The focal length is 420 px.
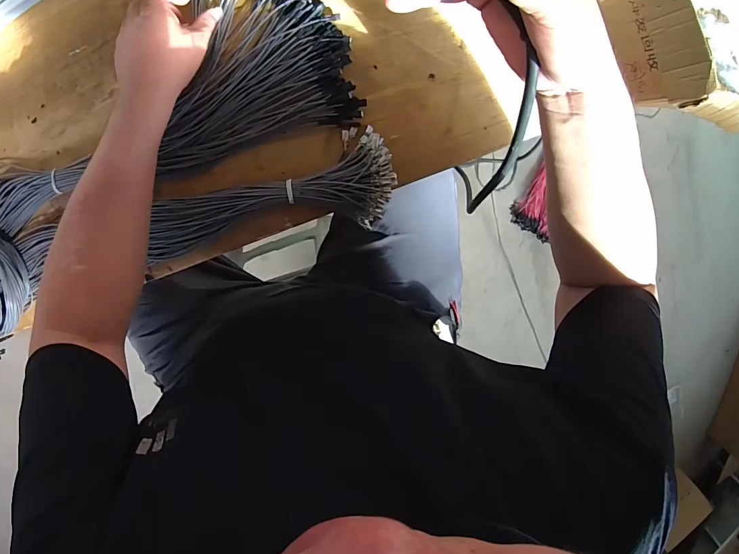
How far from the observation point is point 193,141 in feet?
1.27

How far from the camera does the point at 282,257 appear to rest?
1140 mm

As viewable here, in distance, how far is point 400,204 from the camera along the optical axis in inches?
20.93

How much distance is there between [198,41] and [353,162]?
7.70 inches

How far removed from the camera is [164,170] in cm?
39.3

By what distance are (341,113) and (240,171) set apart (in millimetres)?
127

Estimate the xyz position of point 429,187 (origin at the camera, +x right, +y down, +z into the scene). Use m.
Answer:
(0.082, -0.114, 0.533)

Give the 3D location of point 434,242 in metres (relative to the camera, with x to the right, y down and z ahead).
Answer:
(0.086, -0.043, 0.542)

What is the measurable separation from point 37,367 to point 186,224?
0.22m

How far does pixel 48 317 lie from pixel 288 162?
29.1cm

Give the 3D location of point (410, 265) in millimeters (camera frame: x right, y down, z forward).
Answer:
(54, -14, 540)

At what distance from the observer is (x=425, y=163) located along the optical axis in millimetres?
456

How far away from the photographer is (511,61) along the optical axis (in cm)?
22.8

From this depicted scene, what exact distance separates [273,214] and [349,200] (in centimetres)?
8.2

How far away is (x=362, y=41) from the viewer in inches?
15.81

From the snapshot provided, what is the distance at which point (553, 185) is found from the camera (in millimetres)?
304

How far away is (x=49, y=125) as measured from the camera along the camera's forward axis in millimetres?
349
